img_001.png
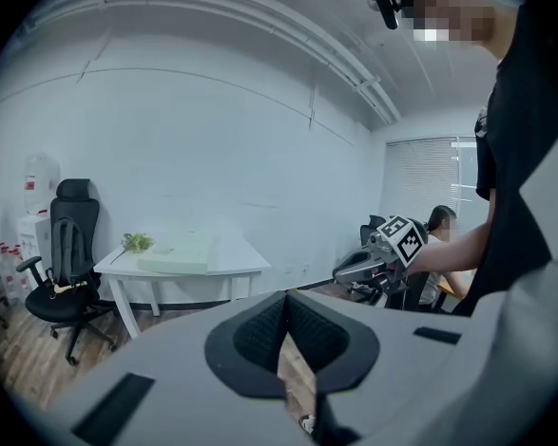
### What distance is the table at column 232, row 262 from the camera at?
around 30.2 inches

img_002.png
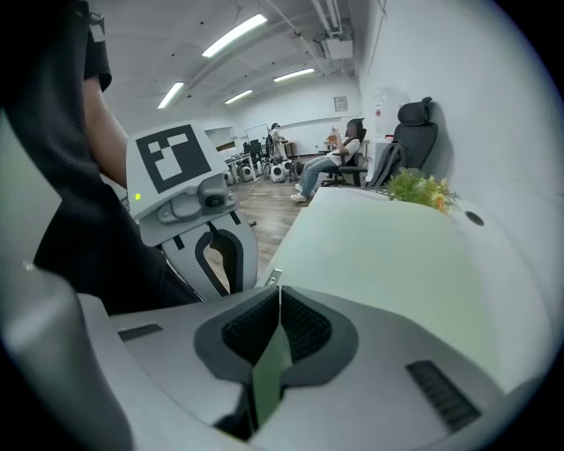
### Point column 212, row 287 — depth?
around 4.4 inches

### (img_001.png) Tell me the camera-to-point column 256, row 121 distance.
around 44.8 inches

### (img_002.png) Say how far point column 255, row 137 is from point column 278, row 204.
around 179.8 inches

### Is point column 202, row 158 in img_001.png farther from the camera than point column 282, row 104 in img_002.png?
no

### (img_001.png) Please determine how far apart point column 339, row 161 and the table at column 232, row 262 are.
around 70.4 inches

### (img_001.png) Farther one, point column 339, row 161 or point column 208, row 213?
point column 339, row 161

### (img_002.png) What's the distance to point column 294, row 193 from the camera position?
around 89.9 inches

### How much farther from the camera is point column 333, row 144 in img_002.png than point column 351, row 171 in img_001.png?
14.3 inches

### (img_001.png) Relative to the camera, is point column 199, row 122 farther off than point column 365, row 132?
no

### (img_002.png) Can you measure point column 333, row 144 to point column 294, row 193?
around 49.3 inches

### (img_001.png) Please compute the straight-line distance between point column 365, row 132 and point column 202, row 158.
around 98.8 inches

